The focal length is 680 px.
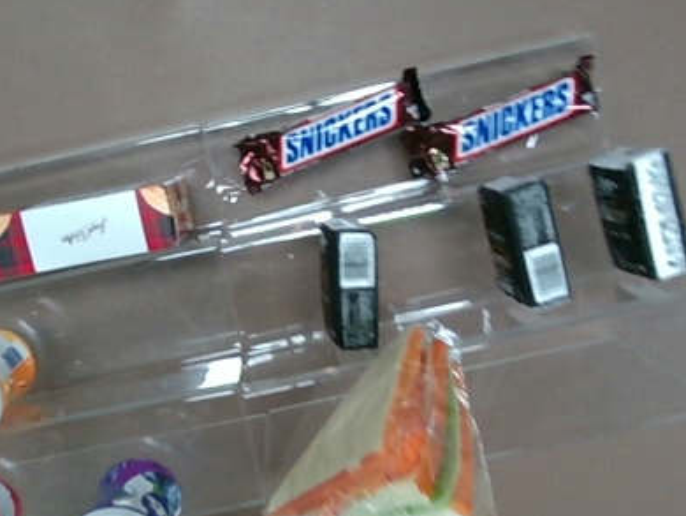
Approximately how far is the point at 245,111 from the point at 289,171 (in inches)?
2.83

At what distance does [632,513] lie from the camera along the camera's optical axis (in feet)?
1.949

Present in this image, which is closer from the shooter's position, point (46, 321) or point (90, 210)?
point (90, 210)

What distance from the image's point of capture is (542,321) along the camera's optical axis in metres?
0.433

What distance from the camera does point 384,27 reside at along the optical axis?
52.1 cm

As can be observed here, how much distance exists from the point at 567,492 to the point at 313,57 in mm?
415

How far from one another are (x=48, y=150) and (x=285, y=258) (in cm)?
20.1

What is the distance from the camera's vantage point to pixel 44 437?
392 mm

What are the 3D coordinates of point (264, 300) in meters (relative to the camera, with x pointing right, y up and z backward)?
(-0.063, -0.034, -0.535)

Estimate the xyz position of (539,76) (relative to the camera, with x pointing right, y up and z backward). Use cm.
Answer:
(14.6, 13.5, -53.5)

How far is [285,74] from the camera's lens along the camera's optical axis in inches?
20.39

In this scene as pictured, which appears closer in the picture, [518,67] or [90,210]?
[90,210]

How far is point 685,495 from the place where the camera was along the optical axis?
1.958 ft

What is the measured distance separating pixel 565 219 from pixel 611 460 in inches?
8.44

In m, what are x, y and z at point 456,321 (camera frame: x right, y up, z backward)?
(0.086, -0.050, -0.533)

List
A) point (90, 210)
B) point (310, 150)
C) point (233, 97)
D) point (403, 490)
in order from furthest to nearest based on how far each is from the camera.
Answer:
point (233, 97) > point (310, 150) > point (90, 210) > point (403, 490)

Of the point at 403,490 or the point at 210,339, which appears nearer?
the point at 403,490

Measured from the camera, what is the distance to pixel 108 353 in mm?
526

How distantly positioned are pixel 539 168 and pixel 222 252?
0.823ft

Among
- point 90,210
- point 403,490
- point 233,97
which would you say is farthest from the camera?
point 233,97

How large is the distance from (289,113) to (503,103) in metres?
0.154

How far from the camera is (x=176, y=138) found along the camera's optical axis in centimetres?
51.3

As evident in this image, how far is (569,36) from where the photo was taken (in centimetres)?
53.6
